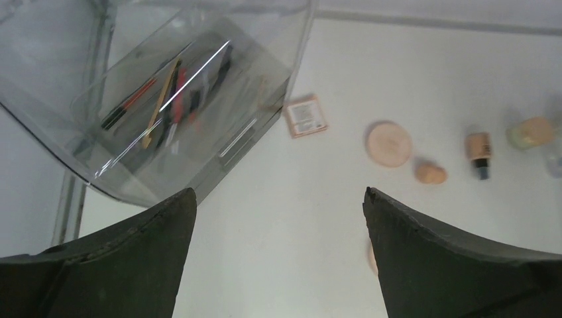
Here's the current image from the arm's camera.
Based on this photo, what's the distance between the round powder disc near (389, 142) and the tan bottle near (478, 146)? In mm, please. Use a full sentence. The segment joining the round powder disc near (389, 142) and the tan bottle near (478, 146) has a length of 174 millimeters.
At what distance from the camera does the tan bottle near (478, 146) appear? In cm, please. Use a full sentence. The tan bottle near (478, 146) appears at a camera distance of 54.9 centimeters.
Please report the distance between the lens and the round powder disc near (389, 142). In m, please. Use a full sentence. The round powder disc near (389, 142) sits 0.553 meters from the camera.
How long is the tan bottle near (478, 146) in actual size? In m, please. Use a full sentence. The actual length of the tan bottle near (478, 146) is close to 0.090 meters.
